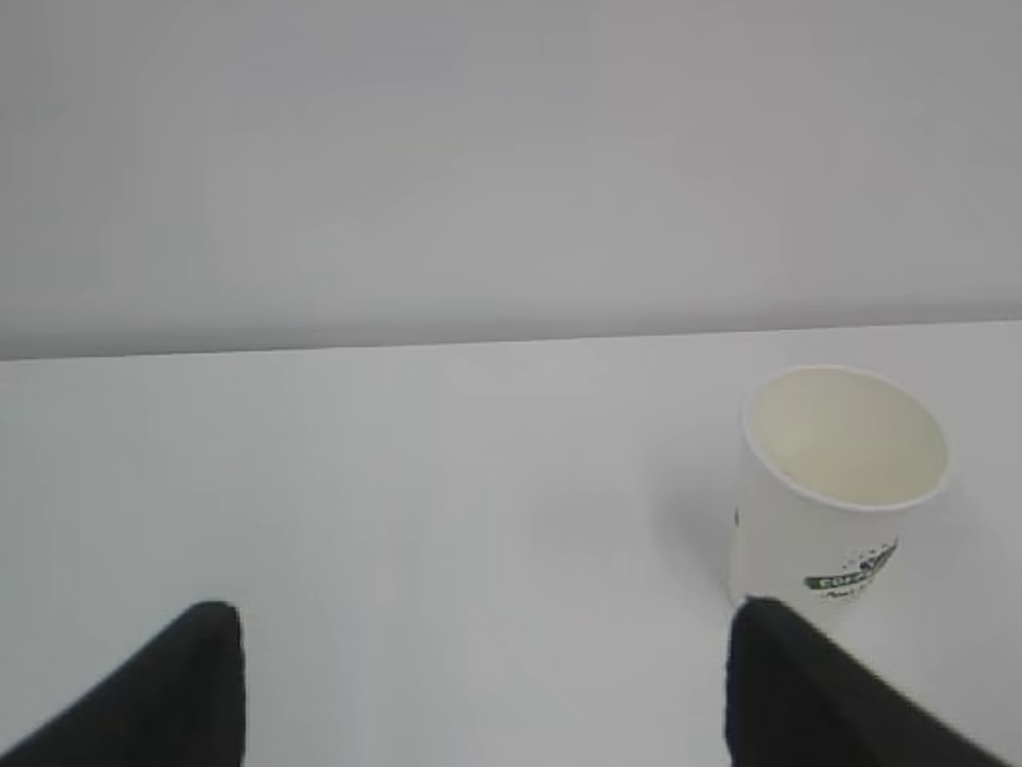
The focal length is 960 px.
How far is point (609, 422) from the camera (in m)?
0.583
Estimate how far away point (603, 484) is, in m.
0.546
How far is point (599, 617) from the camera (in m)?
0.480
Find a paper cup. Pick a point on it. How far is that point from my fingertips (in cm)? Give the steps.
Where the fingertips would meet: at (486, 672), depth ≈ 12.0 cm
Paper cup: at (847, 451), depth ≈ 46.0 cm
Ahead = object depth - fingertip depth = 46.0 - 12.0 = 34.0 cm
Right of the fingertips ≈ 17.8 cm
Down from the fingertips ≈ -1.6 cm
Total distance = √(ahead² + right² + down²) = √(34.0² + 17.8² + (-1.6)²) = 38.4 cm
